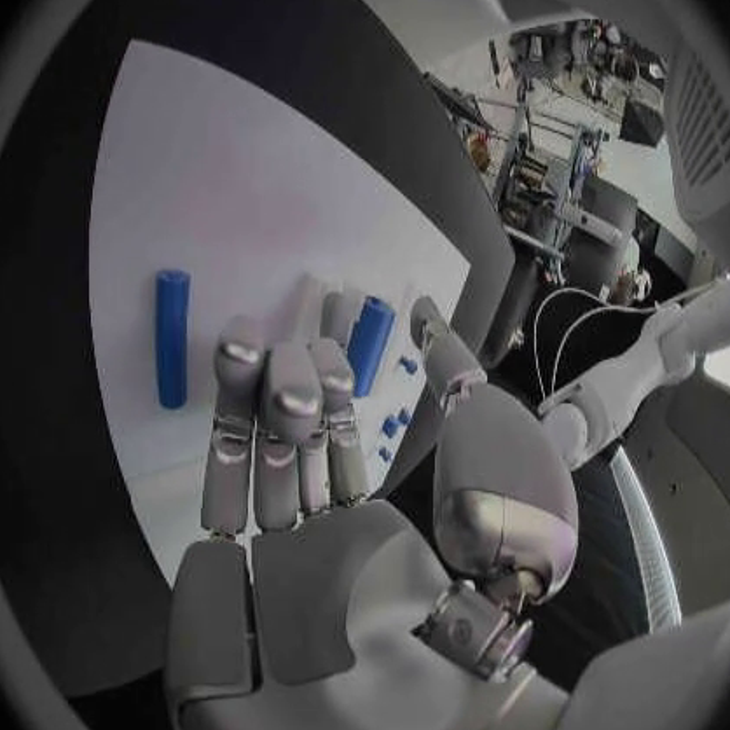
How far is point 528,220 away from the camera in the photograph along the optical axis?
1.017 meters

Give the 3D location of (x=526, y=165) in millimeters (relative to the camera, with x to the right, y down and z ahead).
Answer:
(859, -863, 901)

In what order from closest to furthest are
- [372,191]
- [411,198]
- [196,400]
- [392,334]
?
[196,400] < [372,191] < [411,198] < [392,334]

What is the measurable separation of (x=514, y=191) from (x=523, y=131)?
0.902ft

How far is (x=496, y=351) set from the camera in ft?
4.135

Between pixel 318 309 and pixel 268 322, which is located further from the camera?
pixel 318 309

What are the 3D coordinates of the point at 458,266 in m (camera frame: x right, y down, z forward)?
(0.122, -0.104, 0.283)

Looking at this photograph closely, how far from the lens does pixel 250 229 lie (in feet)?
0.326

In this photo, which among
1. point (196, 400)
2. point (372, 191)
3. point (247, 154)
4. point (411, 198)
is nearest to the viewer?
point (247, 154)

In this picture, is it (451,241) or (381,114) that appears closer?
(381,114)

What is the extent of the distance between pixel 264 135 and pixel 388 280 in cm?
12.9

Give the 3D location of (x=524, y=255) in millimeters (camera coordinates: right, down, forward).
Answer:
(886, -490, 1070)

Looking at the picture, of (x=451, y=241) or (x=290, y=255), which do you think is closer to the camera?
(x=290, y=255)

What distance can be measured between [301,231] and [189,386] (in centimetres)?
9.2

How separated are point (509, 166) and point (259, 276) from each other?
1.311 m

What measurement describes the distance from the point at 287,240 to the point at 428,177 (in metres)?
0.135

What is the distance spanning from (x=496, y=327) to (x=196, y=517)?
1.437 m

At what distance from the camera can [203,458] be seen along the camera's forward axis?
13.0cm

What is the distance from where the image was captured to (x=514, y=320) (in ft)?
3.894

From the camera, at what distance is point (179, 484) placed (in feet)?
0.395

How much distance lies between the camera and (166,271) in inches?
3.03

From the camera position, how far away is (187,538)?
0.137 m

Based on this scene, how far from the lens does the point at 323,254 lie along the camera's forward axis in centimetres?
13.6
